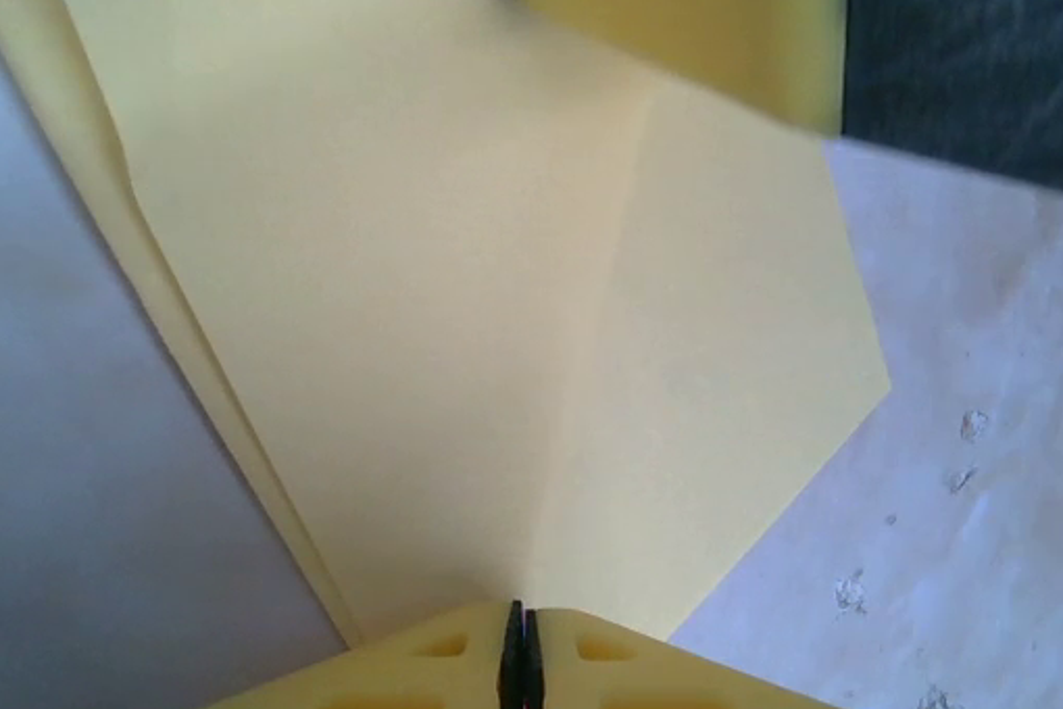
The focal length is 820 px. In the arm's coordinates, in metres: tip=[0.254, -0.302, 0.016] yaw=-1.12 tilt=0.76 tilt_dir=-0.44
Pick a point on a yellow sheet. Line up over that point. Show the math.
Yellow sheet: pixel (388, 213)
Spot straight below the gripper: (507, 638)
Gap right in the image ≈ -0.015 m
Gap up in the image ≈ 0.049 m
Image right, in the arm's axes = (cos(yaw), sin(yaw)) = (cos(-1.12), sin(-1.12)) = (0.436, -0.900)
Image up, in the arm's axes = (-sin(yaw), cos(yaw)) = (0.900, 0.436)
Move = gap right * image right + gap up * image up = -0.015 * (0.436, -0.900) + 0.049 * (0.900, 0.436) = (0.038, 0.035) m
Goal = tip + move = (0.254, -0.302) + (0.038, 0.035) = (0.292, -0.267) m
Length of the move = sqrt(0.038^2 + 0.035^2) = 0.052 m
Lined up before moving (within 0.02 m)? 0.052 >= 0.02, so no
